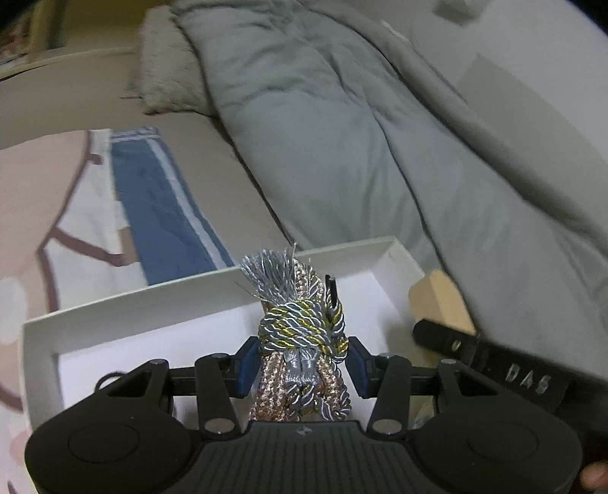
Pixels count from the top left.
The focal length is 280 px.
**Question:** Is the point at x=135, y=97 further away from the camera than the point at x=453, y=186?
A: Yes B: No
**Answer:** A

**Question:** What's the front-to-back distance from the point at x=127, y=242 to the point at x=397, y=266, relative to the camera?
A: 37 millimeters B: 67 millimeters C: 20 millimeters
**Answer:** B

**Question:** From the point at x=415, y=175, how far is the point at x=453, y=186?
A: 66 millimeters B: 20 millimeters C: 30 millimeters D: 45 millimeters
**Answer:** D

**Question:** Are the camera and the point at x=206, y=350 separated by more than 100 millimeters?
A: Yes B: No
**Answer:** A

**Question:** Would the point at x=415, y=175 be more than 160 millimeters from the camera in this shot?
A: Yes B: No
**Answer:** A

**Question:** please estimate depth for the point at x=428, y=309
A: 259 millimeters B: 171 millimeters C: 391 millimeters D: 591 millimeters
**Answer:** B

**Question:** Between the point at x=428, y=309 and the point at x=127, y=242, what's the distance?
A: 237 millimeters B: 129 millimeters
**Answer:** A

